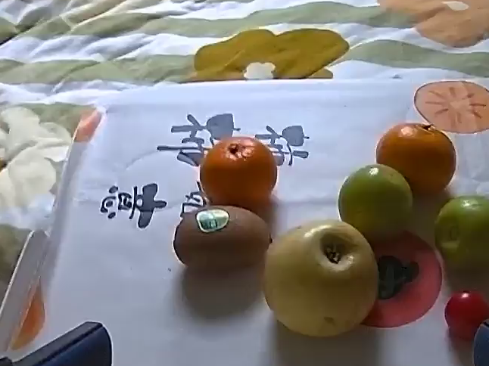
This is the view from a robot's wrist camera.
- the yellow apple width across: 67 mm
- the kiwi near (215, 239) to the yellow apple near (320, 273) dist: 85 mm
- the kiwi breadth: 43 mm
